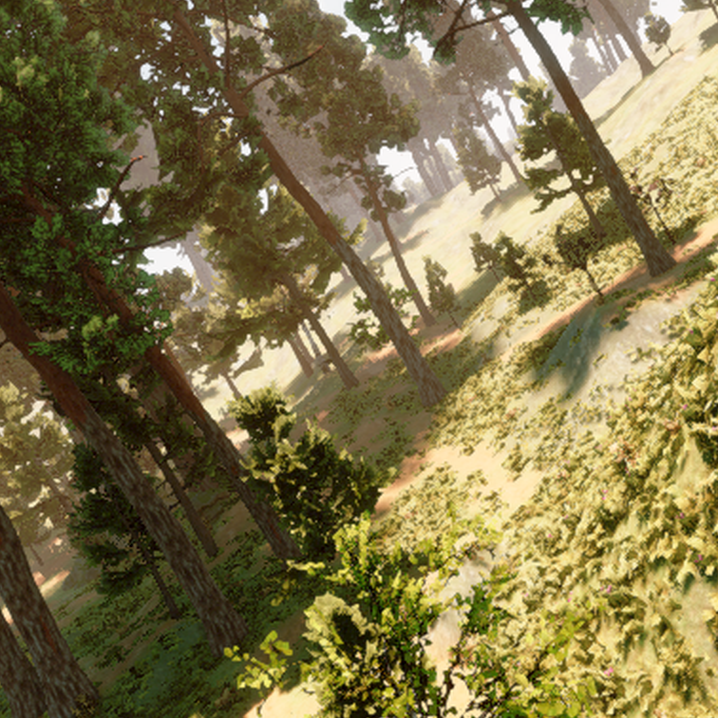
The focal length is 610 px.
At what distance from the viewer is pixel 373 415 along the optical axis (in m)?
31.9

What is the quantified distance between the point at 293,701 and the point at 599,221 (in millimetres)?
26954

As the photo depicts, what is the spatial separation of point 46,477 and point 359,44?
37.8 m

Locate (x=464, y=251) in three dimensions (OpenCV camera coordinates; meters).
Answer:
(10.95, -11.12, 60.43)

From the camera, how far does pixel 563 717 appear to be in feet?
19.8

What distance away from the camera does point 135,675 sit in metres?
17.8

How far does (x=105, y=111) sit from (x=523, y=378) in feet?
53.2

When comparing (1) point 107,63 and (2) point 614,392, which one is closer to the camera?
(2) point 614,392

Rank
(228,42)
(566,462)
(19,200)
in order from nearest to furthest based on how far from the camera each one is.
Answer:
1. (566,462)
2. (19,200)
3. (228,42)

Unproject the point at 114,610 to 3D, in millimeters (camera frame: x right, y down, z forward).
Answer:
(-10226, 10569, 27962)

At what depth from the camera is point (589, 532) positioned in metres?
12.0

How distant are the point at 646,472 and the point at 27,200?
17253 mm

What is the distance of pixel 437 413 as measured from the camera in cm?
2633

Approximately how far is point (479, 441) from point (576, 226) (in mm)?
17206

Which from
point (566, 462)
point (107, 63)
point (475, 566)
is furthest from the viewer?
point (107, 63)

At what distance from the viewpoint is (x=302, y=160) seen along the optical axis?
3051 inches

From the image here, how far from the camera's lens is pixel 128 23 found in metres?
24.4

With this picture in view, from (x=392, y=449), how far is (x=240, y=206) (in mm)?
16632

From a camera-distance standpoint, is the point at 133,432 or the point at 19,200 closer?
the point at 19,200

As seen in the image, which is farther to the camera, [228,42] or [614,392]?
[228,42]

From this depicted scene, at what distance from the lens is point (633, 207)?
65.2ft

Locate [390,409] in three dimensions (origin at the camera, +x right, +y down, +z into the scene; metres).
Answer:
(1.73, 2.39, 30.85)

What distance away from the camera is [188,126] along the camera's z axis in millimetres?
25499
